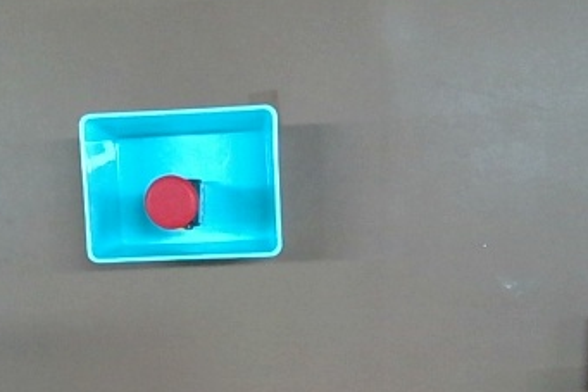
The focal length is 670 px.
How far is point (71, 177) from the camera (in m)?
0.56
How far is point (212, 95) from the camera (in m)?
0.55
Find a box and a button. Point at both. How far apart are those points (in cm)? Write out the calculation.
Box: pixel (247, 189), depth ≈ 55.5 cm
Button: pixel (171, 202), depth ≈ 47.9 cm
Difference in the image plane ≈ 5.9 cm
Depth difference = 55.5 - 47.9 = 7.6 cm
Total distance = √(difference in the image plane² + depth difference²) = √(5.9² + 7.6²) = 9.6 cm
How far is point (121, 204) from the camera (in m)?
0.56
